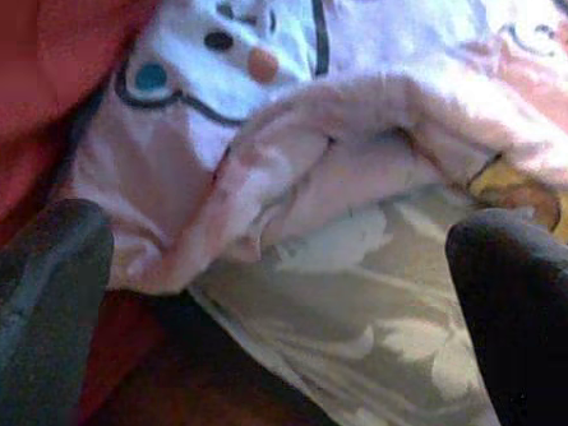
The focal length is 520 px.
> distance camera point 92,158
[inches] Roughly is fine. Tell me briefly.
Point 92,158 appears at a camera distance of 15 inches.
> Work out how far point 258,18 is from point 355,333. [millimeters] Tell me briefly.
As the crow flies, point 258,18 to point 355,333 is 255 millimeters.
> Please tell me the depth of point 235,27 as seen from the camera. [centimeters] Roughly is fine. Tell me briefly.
The depth of point 235,27 is 40 centimeters.
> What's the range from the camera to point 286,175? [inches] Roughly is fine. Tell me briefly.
Looking through the camera, point 286,175 is about 13 inches away.
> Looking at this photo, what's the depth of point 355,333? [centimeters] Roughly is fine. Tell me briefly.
Seen from the camera, point 355,333 lies at a depth of 38 centimeters.
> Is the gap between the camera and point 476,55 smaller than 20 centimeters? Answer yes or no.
No.
